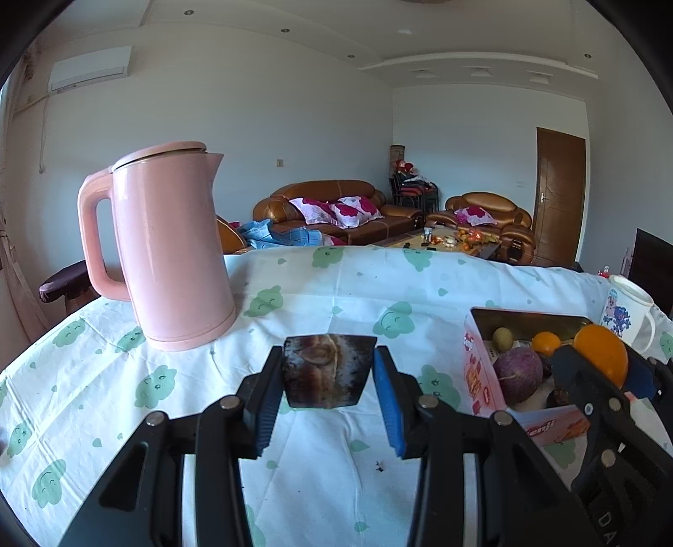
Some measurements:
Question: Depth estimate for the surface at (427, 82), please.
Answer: 3.180 meters

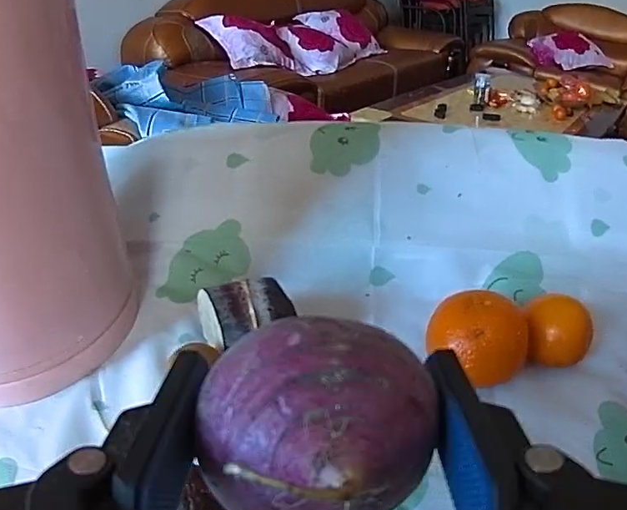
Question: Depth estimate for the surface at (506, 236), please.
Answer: 0.294 meters

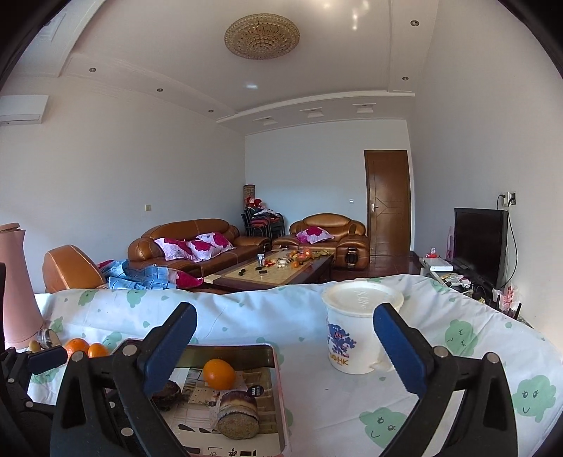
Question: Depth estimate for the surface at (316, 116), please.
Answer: 3.728 meters

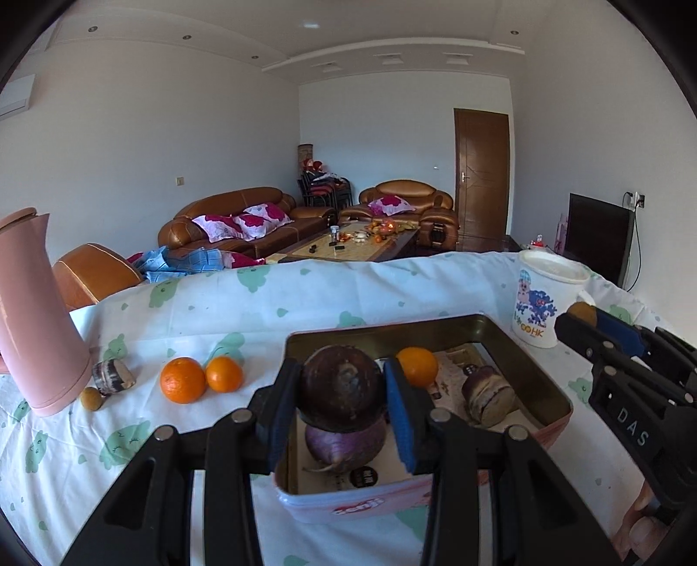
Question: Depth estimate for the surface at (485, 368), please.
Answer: 0.187 meters

